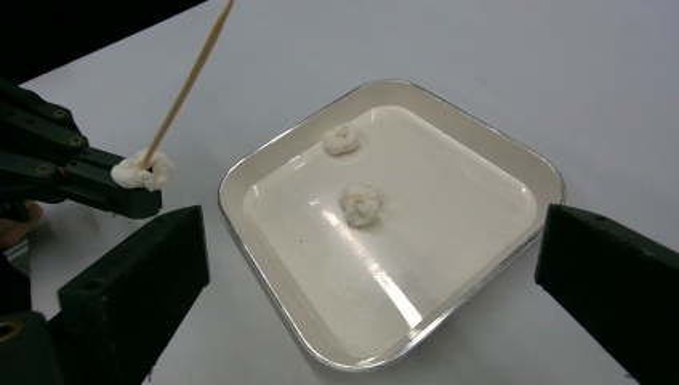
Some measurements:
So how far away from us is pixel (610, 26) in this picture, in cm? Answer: Roughly 26.2 cm
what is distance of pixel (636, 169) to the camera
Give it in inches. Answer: Roughly 7.3 in
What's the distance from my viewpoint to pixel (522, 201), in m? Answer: Roughly 0.183 m
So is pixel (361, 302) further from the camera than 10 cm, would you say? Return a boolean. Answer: True
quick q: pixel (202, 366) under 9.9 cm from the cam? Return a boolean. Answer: False
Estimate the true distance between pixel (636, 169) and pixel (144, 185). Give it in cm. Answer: Roughly 25.1 cm
